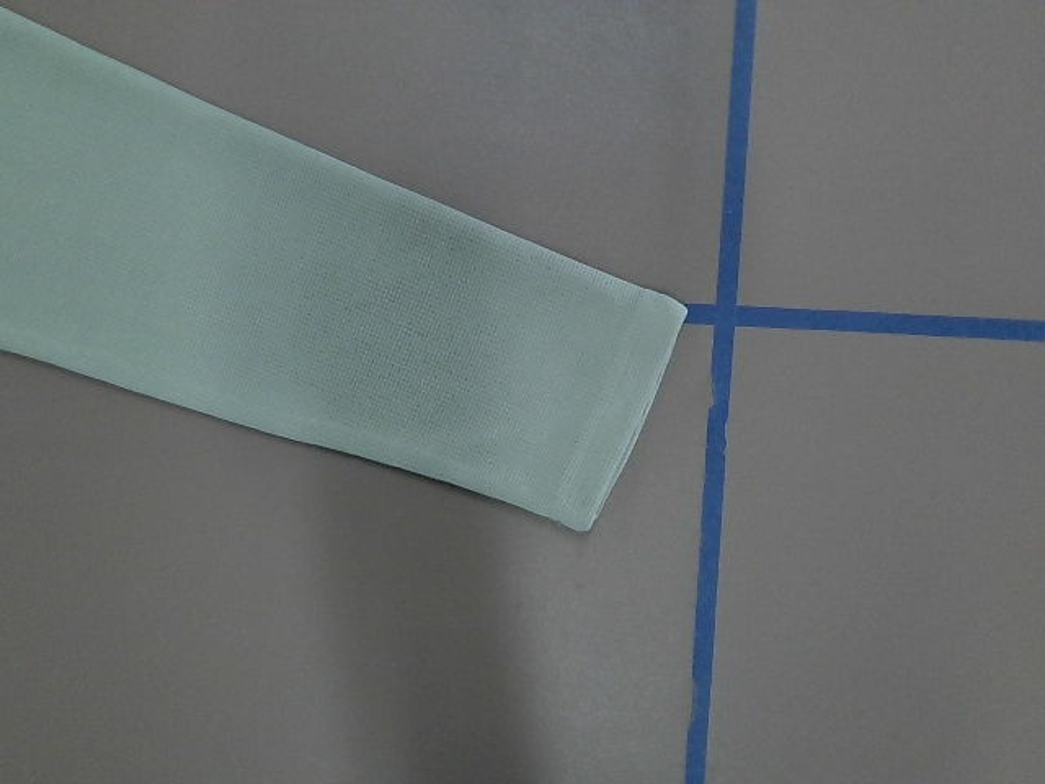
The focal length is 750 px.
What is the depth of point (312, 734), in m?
0.39
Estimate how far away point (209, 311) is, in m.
0.38
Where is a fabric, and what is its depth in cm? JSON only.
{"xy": [198, 262], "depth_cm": 38.2}
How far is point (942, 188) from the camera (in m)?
0.37
